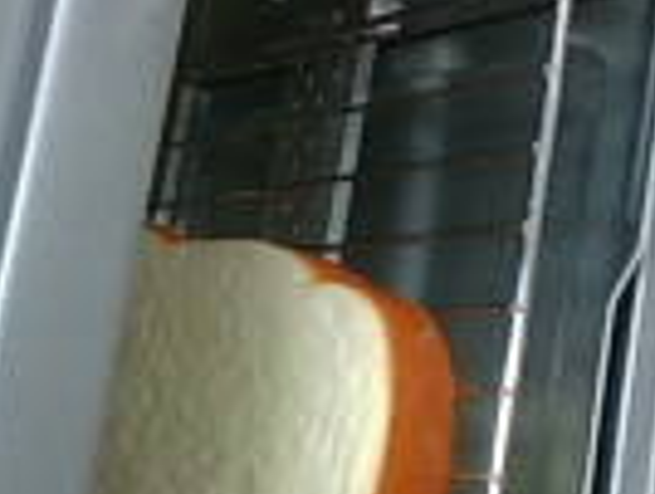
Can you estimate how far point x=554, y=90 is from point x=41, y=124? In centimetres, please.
12.3 centimetres
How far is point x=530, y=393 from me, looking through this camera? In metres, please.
0.377 metres
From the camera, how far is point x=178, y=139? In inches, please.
20.0 inches
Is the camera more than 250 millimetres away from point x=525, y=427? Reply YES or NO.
YES
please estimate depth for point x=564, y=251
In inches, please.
15.2 inches
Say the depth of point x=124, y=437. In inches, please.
13.9 inches
